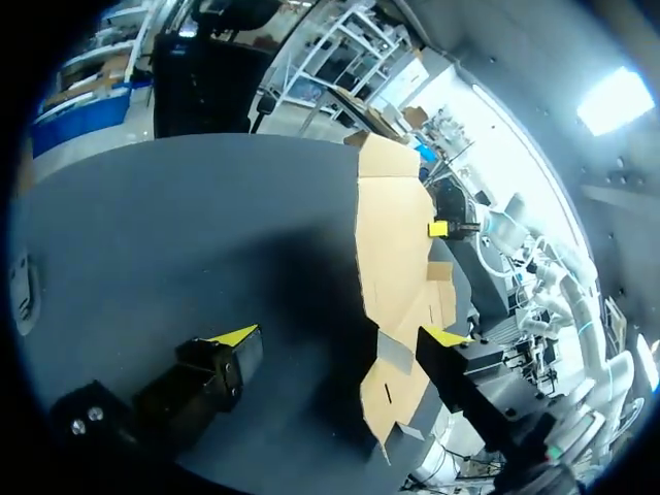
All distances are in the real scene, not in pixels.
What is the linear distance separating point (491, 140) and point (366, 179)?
196.51 inches

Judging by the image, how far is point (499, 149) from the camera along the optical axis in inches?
126.45

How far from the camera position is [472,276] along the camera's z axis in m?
1.10

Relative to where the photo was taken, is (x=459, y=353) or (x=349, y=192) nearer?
(x=459, y=353)

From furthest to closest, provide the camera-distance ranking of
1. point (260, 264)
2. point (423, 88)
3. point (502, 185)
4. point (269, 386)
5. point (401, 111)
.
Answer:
point (502, 185)
point (423, 88)
point (401, 111)
point (260, 264)
point (269, 386)

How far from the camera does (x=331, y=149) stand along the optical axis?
1.964ft

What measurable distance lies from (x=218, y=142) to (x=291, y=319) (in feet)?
1.17

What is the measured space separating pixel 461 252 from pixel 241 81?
131.8 cm

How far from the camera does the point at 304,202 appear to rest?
39.3cm

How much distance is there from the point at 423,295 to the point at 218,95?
0.86 meters

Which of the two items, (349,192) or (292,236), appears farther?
(349,192)

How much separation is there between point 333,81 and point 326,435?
11.095 ft

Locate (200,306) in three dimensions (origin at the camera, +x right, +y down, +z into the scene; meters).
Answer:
(-0.151, 0.056, 0.196)

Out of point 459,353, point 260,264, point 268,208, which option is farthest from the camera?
point 268,208

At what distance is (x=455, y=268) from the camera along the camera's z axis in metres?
0.70

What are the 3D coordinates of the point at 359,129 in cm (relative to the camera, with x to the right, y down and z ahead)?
(34.7, -222.7, 337.5)

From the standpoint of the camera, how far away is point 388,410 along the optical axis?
23.4 cm

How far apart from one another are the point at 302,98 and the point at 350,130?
1.17 m

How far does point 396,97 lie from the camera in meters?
3.21

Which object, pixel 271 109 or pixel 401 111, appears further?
pixel 401 111

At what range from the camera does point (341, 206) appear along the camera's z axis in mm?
459

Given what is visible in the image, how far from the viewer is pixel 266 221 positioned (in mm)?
315

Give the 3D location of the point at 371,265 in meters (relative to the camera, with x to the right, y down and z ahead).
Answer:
(0.029, 0.009, 0.194)
